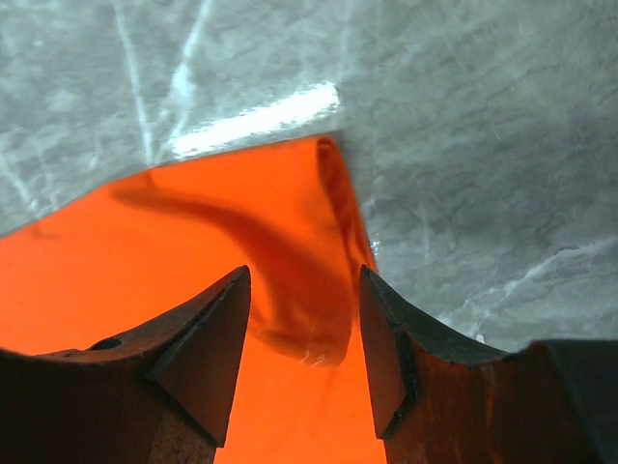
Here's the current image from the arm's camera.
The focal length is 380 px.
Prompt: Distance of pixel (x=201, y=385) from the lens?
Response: about 0.09 meters

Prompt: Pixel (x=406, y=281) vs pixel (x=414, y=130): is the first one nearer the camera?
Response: no

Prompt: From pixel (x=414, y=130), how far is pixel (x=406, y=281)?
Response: about 0.07 meters

